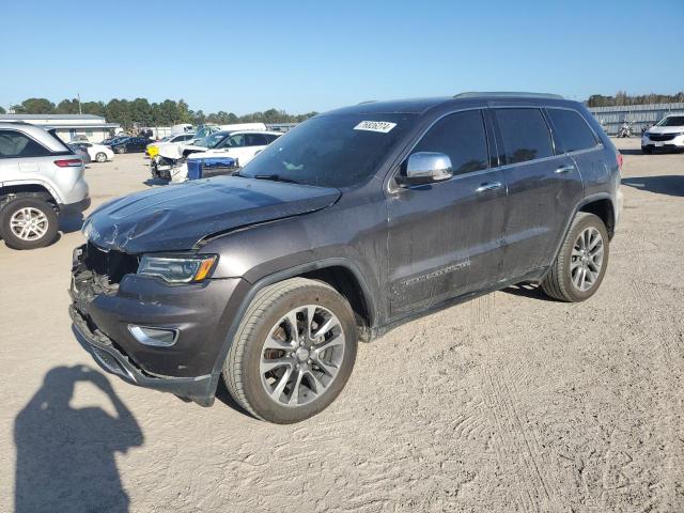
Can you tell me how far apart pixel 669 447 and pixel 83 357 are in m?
3.86

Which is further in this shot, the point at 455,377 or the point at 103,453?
the point at 455,377

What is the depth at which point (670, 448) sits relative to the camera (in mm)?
2686

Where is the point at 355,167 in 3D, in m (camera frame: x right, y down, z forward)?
(0.09, -0.59, 3.39)

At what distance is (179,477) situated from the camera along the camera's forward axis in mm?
2588

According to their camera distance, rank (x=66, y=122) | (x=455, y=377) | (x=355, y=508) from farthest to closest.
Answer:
(x=66, y=122) > (x=455, y=377) > (x=355, y=508)

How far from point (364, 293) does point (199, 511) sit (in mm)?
1464

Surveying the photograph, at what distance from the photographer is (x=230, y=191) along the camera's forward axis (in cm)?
331

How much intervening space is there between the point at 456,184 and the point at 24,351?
140 inches

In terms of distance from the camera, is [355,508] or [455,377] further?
[455,377]

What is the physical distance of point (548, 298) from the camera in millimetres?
4914

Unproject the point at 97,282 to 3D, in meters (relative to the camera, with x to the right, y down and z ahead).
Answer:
(-1.46, 0.16, 3.08)

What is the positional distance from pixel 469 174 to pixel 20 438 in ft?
10.7

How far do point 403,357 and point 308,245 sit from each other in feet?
4.63

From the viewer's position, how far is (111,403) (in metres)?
3.27

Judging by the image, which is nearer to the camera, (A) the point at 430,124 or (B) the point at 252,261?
(B) the point at 252,261

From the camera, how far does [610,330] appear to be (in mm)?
4160

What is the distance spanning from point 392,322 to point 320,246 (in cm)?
84

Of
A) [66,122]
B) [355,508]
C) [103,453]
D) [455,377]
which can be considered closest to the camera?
[355,508]

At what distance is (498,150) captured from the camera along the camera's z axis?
3.91 metres

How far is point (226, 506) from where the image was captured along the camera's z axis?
239cm

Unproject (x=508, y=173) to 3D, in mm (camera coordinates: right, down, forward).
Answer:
(1256, -626, 3893)

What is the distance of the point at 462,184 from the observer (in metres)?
3.60
